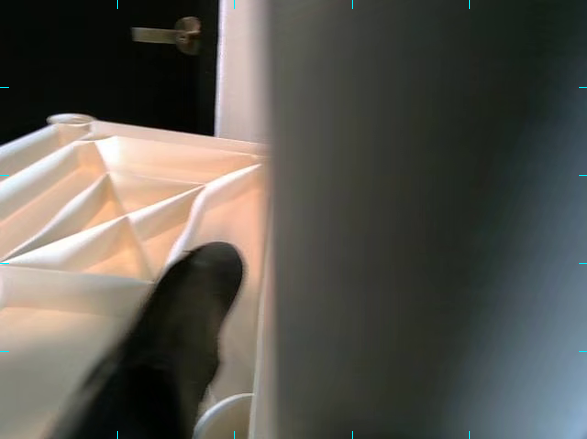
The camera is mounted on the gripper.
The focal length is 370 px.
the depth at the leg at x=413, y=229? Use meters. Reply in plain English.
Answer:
The depth at the leg at x=413, y=229 is 0.042 m.
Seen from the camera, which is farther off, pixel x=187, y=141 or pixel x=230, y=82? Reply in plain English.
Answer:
Between pixel x=187, y=141 and pixel x=230, y=82, the greater distance from the camera belongs to pixel x=230, y=82.
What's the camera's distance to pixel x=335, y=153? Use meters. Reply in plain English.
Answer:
The estimated depth of pixel x=335, y=153 from the camera is 0.041 m.
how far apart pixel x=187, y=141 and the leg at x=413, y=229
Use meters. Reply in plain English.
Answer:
The real-world distance between pixel x=187, y=141 and the leg at x=413, y=229 is approximately 0.479 m.
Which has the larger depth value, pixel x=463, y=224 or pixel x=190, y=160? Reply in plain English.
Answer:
Of pixel x=463, y=224 and pixel x=190, y=160, the camera is farther from pixel x=190, y=160.
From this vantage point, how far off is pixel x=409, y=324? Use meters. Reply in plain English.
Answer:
Pixel x=409, y=324 lies at roughly 0.047 m from the camera.
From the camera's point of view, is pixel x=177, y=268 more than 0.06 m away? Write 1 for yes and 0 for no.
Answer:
1
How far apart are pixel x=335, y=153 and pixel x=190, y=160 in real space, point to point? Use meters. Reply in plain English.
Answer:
From pixel x=335, y=153 to pixel x=190, y=160 it is 0.415 m.
